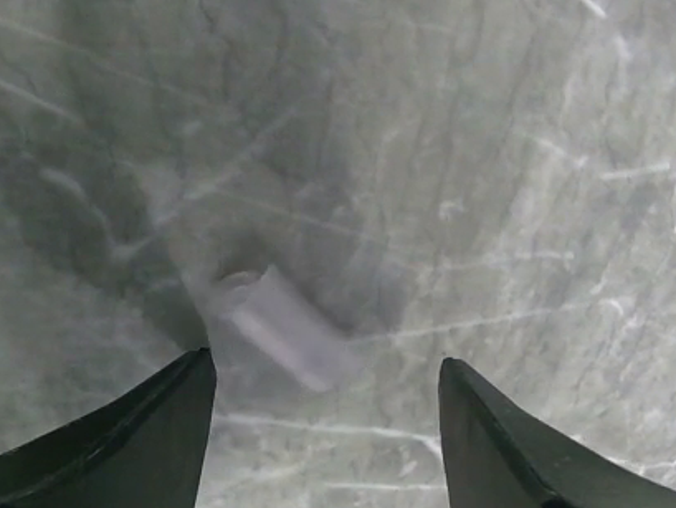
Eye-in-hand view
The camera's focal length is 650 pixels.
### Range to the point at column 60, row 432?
about 9.5 centimeters

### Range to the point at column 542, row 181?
about 14.9 centimeters

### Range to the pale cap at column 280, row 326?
about 15.4 centimeters

